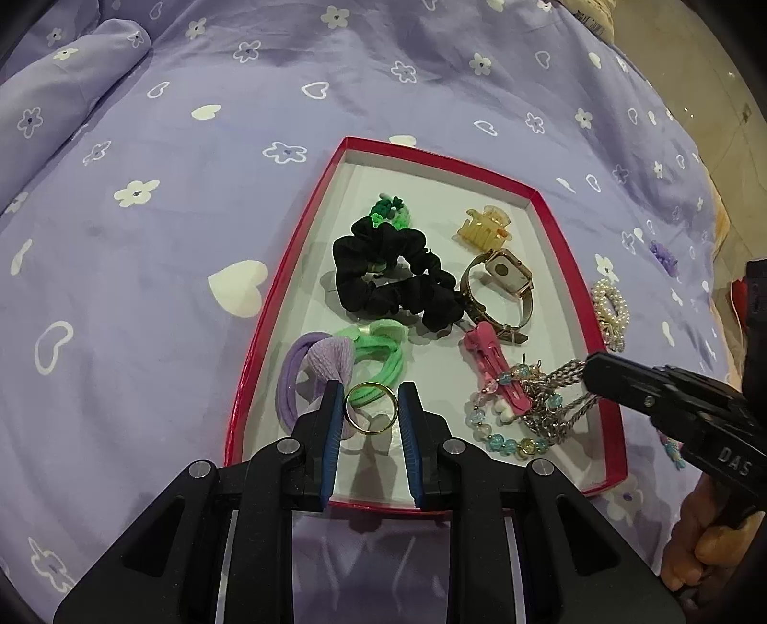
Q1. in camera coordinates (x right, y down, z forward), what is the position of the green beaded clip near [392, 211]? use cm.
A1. (1.8, -8.2, 22.1)

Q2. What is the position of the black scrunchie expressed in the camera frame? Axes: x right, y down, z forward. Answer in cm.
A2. (3.1, -1.2, 15.9)

